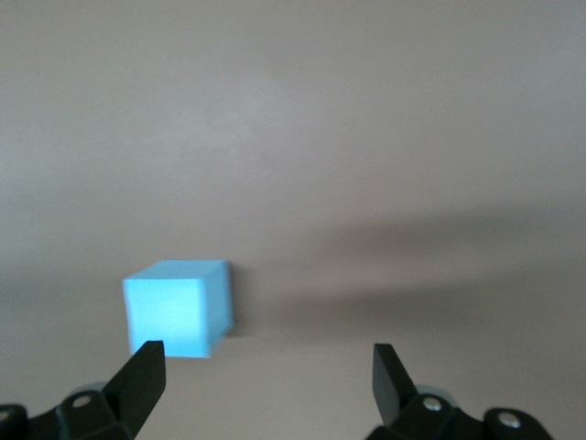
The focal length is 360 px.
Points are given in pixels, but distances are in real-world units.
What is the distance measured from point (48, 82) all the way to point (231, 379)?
0.991ft

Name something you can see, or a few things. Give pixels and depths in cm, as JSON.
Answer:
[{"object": "blue block", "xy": [177, 307], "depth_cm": 23.8}]

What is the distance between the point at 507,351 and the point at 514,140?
16.9 centimetres

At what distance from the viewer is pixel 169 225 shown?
0.30m

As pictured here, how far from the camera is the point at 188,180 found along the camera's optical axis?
29.7 centimetres

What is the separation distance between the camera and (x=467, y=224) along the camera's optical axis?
0.912 ft

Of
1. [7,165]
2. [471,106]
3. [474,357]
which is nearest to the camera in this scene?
[471,106]

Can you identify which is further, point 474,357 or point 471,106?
point 474,357

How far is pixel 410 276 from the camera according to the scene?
288 millimetres

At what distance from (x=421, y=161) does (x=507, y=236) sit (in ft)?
0.29

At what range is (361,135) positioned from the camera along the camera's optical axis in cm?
27.8

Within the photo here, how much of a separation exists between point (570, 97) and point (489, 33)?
0.08 m

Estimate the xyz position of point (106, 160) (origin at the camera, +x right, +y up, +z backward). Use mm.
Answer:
(-162, 52, -302)

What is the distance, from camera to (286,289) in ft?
0.98

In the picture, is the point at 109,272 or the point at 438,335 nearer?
the point at 438,335

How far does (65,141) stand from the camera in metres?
0.30

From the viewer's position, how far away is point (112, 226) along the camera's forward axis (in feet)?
1.01

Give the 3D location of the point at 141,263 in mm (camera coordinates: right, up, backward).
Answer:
(-135, -37, -310)
